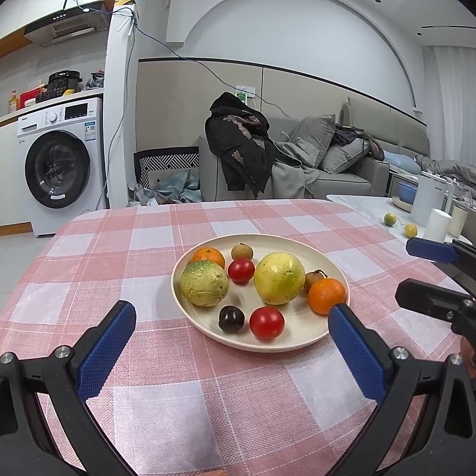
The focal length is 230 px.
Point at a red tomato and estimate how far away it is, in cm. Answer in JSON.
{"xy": [266, 322], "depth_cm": 18.6}
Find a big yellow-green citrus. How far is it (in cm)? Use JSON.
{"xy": [279, 278], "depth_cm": 21.4}
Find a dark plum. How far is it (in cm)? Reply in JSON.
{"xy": [231, 319], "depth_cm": 19.6}
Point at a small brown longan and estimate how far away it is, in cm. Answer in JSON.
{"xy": [241, 251], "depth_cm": 29.6}
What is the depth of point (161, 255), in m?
0.325
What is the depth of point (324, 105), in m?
1.860
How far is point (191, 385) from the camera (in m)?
0.153
